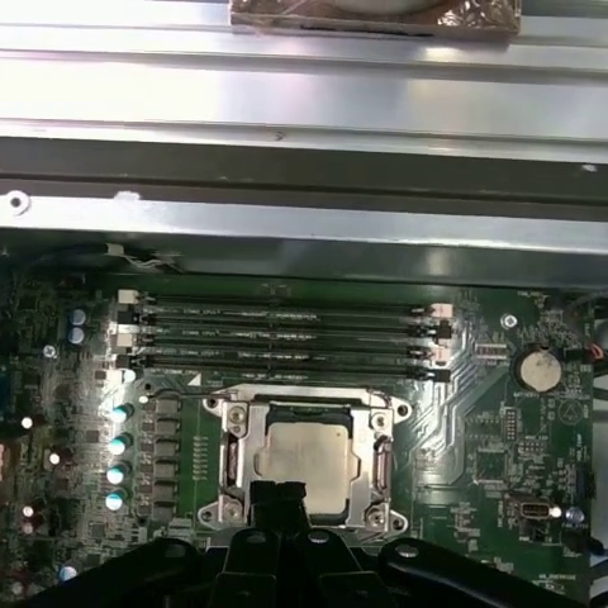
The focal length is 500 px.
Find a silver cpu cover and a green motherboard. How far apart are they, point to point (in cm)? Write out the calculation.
Silver cpu cover: pixel (326, 437), depth ≈ 24.0 cm
Green motherboard: pixel (427, 408), depth ≈ 24.8 cm
Gap in the image plane ≈ 5.3 cm
Depth gap = 24.8 - 24.0 = 0.8 cm
Straight-line distance = √(gap in the image plane² + depth gap²) = √(5.3² + 0.8²) = 5.4 cm
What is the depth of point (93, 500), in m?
0.247
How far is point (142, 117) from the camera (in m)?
0.281
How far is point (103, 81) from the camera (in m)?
0.281
